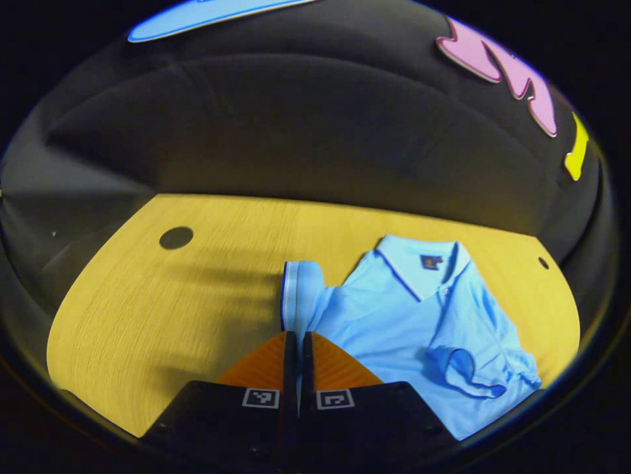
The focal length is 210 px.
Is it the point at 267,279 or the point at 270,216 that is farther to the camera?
the point at 270,216

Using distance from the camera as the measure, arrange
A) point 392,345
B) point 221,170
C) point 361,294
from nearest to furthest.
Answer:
point 392,345 < point 361,294 < point 221,170

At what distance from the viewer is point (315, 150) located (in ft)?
0.857

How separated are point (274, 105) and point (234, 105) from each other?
4.9 centimetres

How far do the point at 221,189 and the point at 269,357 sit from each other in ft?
1.075

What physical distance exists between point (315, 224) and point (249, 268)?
131mm

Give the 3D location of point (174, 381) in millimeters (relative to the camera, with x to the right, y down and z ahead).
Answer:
(-130, 156, 119)

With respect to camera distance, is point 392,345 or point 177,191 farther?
point 177,191

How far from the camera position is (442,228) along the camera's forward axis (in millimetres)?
362

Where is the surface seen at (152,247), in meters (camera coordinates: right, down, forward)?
(-0.245, 0.016, 0.249)

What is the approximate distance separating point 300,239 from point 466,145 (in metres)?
0.302

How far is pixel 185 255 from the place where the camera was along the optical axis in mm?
248

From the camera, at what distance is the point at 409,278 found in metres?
0.255

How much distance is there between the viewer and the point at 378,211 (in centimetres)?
37.9

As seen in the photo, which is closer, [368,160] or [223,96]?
[223,96]

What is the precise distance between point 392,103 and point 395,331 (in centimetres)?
29.1

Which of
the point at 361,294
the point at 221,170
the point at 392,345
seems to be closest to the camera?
the point at 392,345

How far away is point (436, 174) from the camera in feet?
0.923

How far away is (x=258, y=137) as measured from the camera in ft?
0.792

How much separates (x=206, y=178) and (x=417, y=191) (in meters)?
0.359

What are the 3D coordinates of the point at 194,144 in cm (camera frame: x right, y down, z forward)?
(-17.1, -15.3, 23.9)

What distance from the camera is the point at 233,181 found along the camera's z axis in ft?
1.043

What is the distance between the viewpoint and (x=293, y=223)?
0.326 meters
